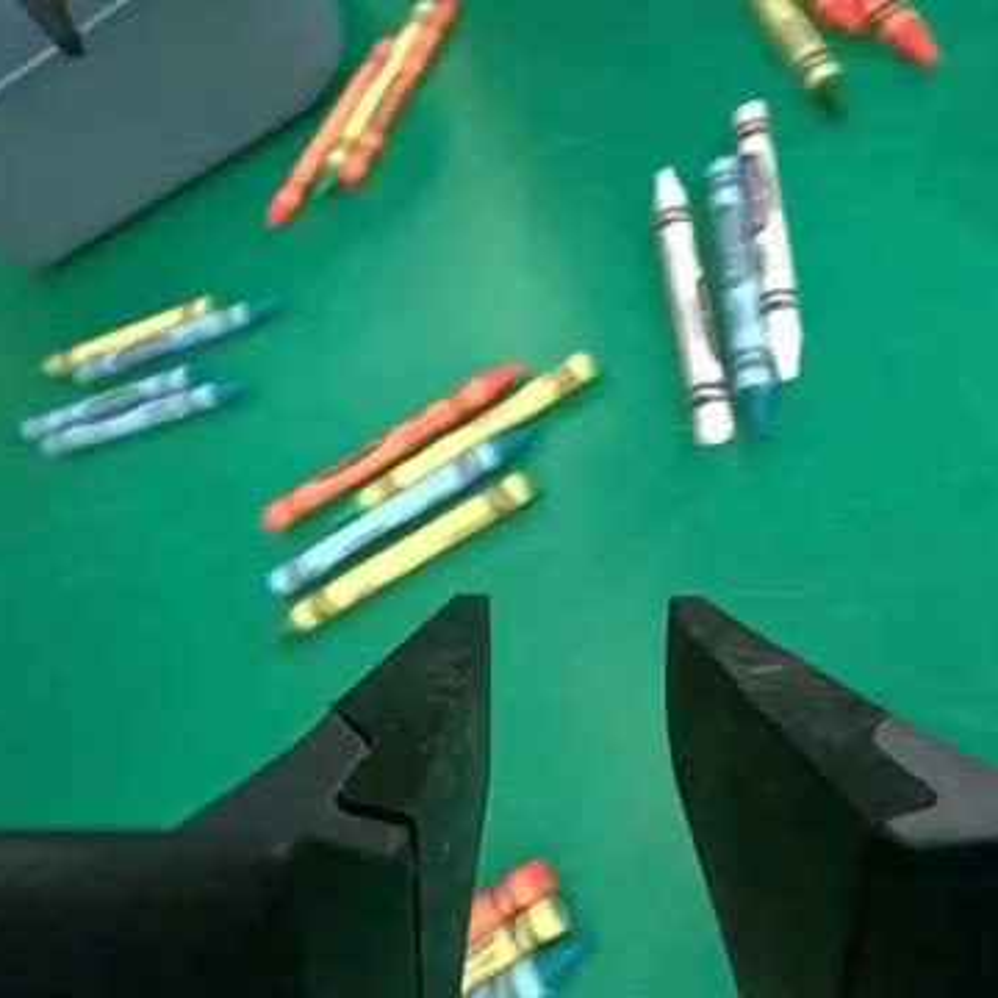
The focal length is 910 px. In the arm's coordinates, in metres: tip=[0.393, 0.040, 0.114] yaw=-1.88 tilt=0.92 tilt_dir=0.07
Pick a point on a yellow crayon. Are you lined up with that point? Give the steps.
Yellow crayon: pixel (505, 497)
Going straight down, the gripper lands at: (781, 786)
Gap right in the picture ≈ -0.063 m
Gap up in the picture ≈ 0.080 m
Picture right, in the arm's axes = (cos(yaw), sin(yaw)) = (cos(-1.88), sin(-1.88)) = (-0.304, -0.953)
Picture up, in the arm's axes = (-sin(yaw), cos(yaw)) = (0.953, -0.304)
Move = gap right × picture right + gap up × picture up = -0.063 × (-0.304, -0.953) + 0.080 × (0.953, -0.304) = (0.095, 0.036) m
Goal = tip + move = (0.393, 0.040) + (0.095, 0.036) = (0.488, 0.076) m
Length of the move = √(0.095² + 0.036²) = 0.102 m
Lined up (within 0.02 m)? 0.102 ≥ 0.02, so no
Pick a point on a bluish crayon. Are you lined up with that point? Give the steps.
Bluish crayon: pixel (741, 278)
Going straight down, the gripper lands at: (781, 786)
Gap right in the picture ≈ 0.009 m (measured in the arm's xy plane; from this camera angle, the point appears left of the landing spot)
Gap up in the picture ≈ 0.131 m
Picture right, in the arm's axes = (cos(yaw), sin(yaw)) = (cos(-1.88), sin(-1.88)) = (-0.304, -0.953)
Picture up, in the arm's axes = (-sin(yaw), cos(yaw)) = (0.953, -0.304)
Move = gap right × picture right + gap up × picture up = 0.009 × (-0.304, -0.953) + 0.131 × (0.953, -0.304) = (0.122, -0.048) m
Goal = tip + move = (0.393, 0.040) + (0.122, -0.048) = (0.515, -0.008) m
Length of the move = √(0.122² + (-0.048)²) = 0.131 m
Lined up (within 0.02 m)? 0.131 ≥ 0.02, so no
